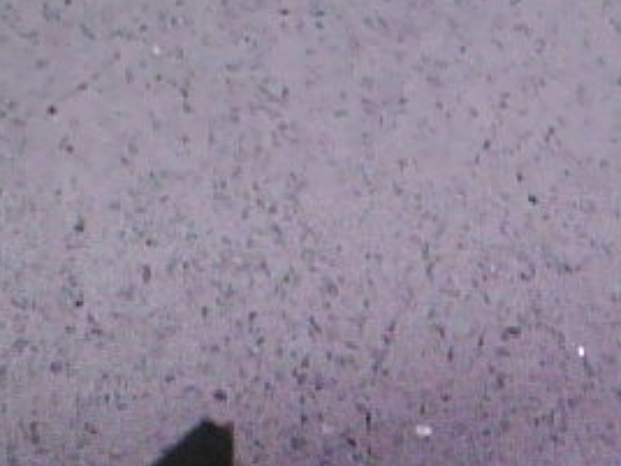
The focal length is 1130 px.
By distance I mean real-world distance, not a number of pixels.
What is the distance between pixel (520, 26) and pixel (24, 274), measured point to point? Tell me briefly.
Straight line: 146 mm.

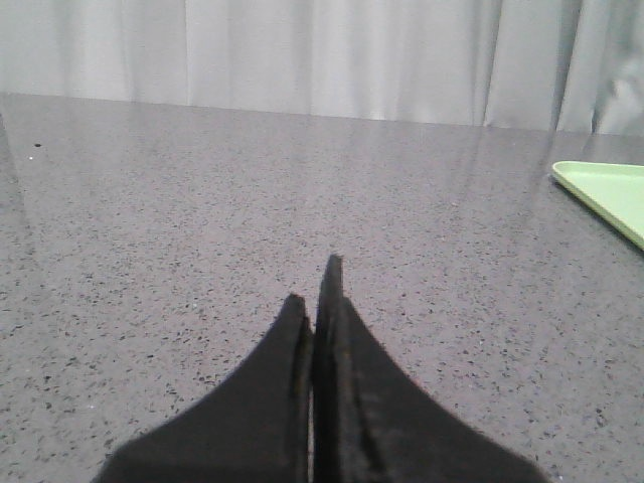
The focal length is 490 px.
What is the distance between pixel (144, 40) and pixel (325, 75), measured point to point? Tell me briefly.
Straight line: 260 mm.

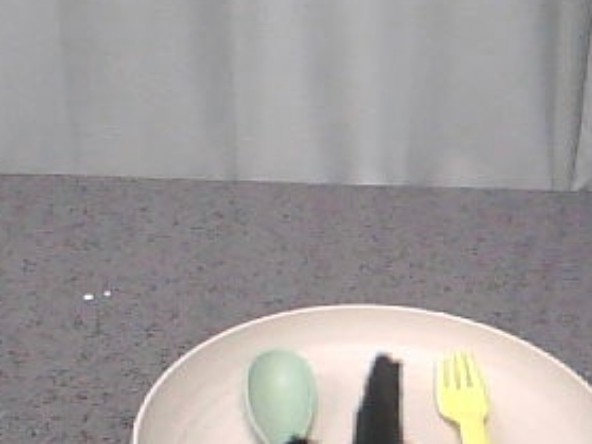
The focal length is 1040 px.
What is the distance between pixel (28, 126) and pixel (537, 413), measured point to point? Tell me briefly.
Straight line: 444 mm.

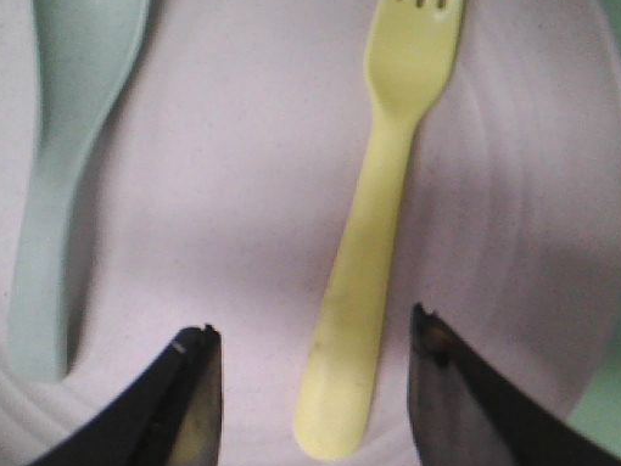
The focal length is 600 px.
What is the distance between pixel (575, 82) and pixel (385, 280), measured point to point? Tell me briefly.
Straight line: 78 mm.

